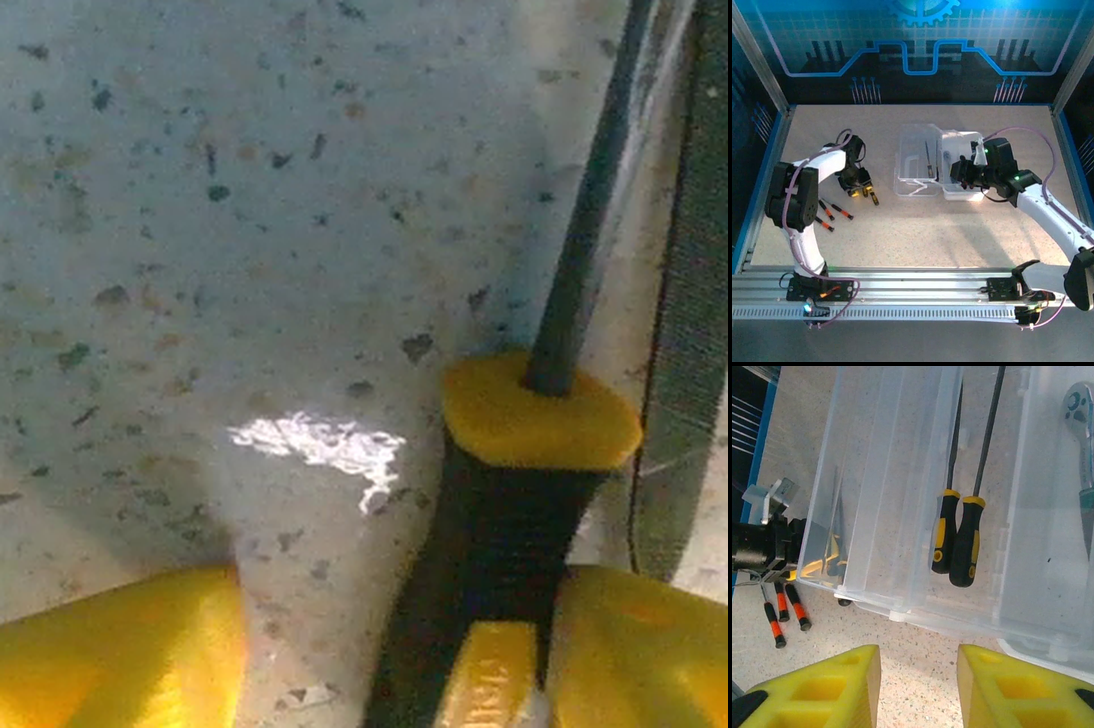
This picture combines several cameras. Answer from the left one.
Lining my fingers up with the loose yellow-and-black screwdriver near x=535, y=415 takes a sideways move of 1.2 centimetres right.
